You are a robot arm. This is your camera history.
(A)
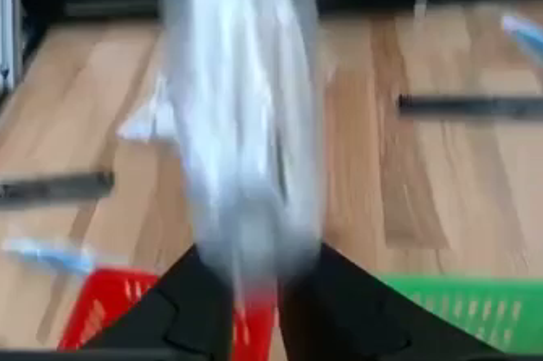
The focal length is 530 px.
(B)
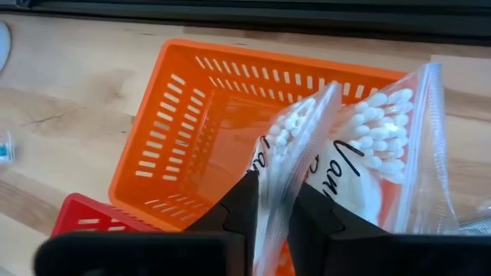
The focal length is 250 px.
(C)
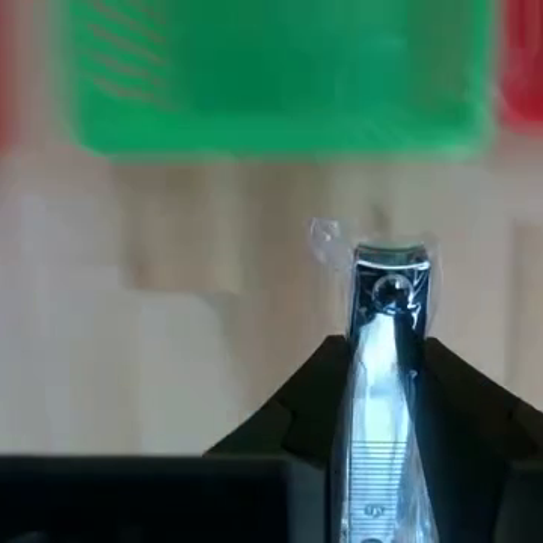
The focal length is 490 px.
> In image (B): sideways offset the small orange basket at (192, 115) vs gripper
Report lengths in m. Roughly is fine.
Left by 0.05 meters.
